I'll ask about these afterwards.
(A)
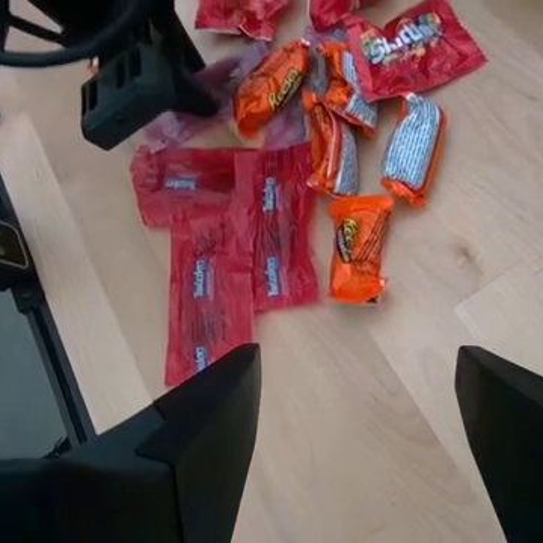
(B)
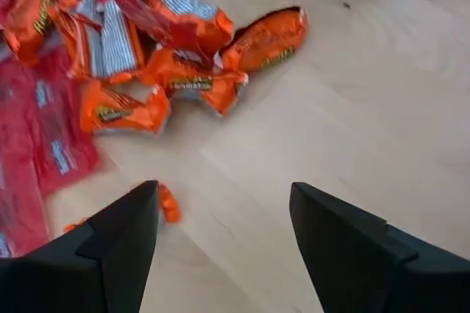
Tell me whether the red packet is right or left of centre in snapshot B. left
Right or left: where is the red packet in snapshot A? right
